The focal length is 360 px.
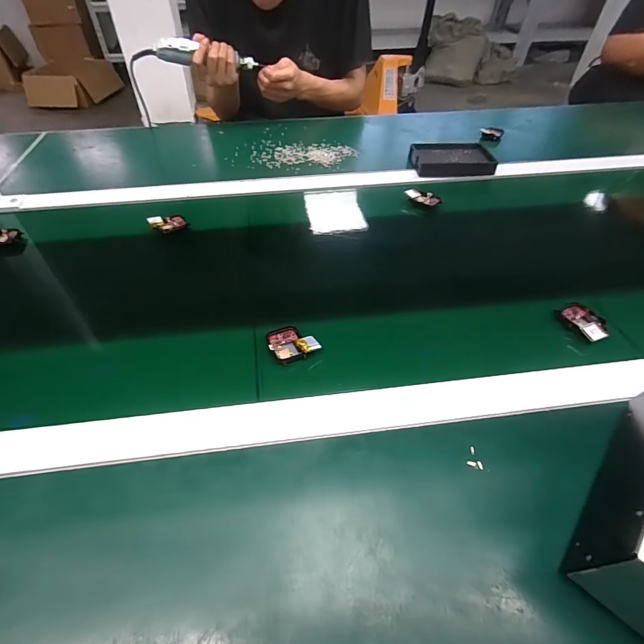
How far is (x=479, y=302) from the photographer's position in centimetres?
70.2

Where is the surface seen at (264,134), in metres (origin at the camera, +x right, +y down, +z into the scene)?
(-0.129, -0.414, 0.798)

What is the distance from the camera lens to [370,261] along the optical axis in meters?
0.828

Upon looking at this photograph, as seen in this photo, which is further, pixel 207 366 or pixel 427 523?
pixel 207 366

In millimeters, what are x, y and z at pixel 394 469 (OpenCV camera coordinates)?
(60, 125, 312)

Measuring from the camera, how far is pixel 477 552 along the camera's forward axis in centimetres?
27.6

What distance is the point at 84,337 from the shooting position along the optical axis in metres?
0.768

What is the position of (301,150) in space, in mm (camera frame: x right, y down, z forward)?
(-43, -349, 740)

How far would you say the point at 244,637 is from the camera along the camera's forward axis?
9.15 inches

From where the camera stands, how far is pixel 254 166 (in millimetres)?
689

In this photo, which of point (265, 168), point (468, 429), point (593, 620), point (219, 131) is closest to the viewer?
point (593, 620)

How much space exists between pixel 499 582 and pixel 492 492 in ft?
0.206

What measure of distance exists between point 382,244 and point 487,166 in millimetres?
236

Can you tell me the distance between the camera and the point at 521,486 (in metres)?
0.308

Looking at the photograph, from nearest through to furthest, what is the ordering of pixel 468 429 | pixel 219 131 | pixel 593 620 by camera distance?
pixel 593 620
pixel 468 429
pixel 219 131

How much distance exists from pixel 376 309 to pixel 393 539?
0.605 metres

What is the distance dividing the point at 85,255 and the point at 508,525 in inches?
33.53

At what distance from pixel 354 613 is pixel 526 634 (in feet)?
0.368

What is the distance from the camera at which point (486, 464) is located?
317 millimetres

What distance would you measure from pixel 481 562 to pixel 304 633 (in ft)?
0.441

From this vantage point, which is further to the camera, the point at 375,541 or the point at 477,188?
the point at 477,188

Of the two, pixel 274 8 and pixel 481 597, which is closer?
pixel 481 597

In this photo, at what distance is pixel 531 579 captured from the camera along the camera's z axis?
0.869 feet
